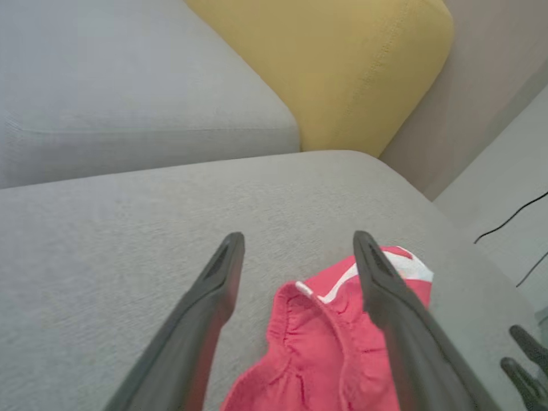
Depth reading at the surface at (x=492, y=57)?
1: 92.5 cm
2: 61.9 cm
2: 61.9 cm
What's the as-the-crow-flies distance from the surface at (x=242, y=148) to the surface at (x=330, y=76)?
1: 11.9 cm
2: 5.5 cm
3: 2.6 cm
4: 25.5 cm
4: 25.5 cm
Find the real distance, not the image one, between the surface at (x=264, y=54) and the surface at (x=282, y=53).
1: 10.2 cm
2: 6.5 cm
2: 6.5 cm
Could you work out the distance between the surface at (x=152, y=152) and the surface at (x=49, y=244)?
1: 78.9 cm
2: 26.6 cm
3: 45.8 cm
2: 26.6 cm
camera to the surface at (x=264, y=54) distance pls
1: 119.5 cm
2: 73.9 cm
2: 73.9 cm
